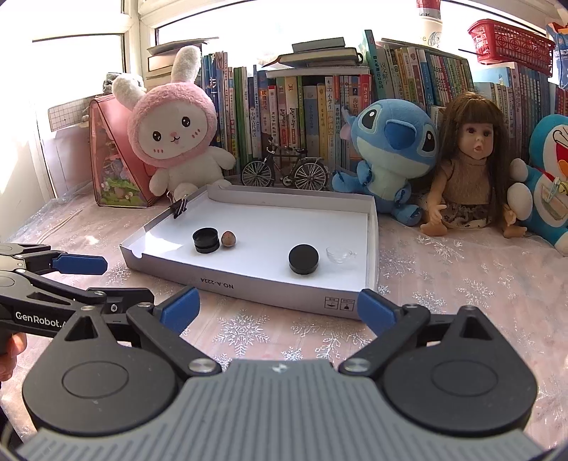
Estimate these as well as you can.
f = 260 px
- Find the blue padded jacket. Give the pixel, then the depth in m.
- Not visible
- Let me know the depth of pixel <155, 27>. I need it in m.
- Around 0.653 m
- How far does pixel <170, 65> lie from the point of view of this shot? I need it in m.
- Around 0.510 m
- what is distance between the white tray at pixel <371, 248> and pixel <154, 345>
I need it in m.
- Around 0.271 m
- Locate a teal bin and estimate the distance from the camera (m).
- Not in frame
